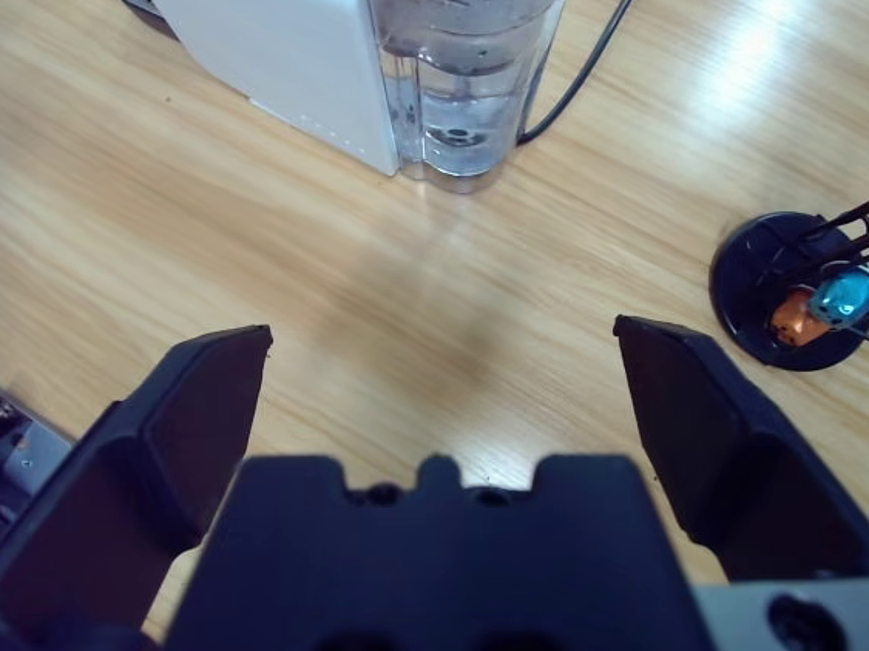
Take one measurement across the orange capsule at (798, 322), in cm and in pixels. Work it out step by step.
Physical size ≈ 2.9 cm
Opposite edges: (786, 298), (808, 342)
Apparent size = √((808 - 786)² + (342 - 298)²) = 49 px
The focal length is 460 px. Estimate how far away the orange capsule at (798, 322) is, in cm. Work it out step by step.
Distance = focal length · physical size / apparent size = 460 · 2.9 / 49 = 27.2 cm
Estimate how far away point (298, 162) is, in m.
0.335
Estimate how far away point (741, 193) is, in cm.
32.8
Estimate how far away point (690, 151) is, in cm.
33.3
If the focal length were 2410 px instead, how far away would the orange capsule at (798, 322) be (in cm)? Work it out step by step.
Distance = focal length · physical size / apparent size = 2410 · 2.9 / 49 = 142.6 cm
